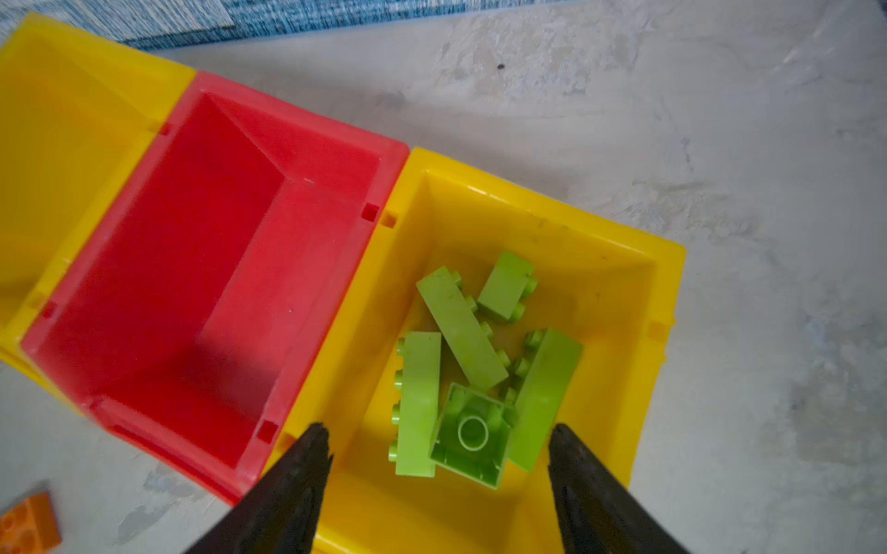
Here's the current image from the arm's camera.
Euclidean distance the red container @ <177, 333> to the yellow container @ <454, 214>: 0.175 m
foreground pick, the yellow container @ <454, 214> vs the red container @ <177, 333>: the yellow container
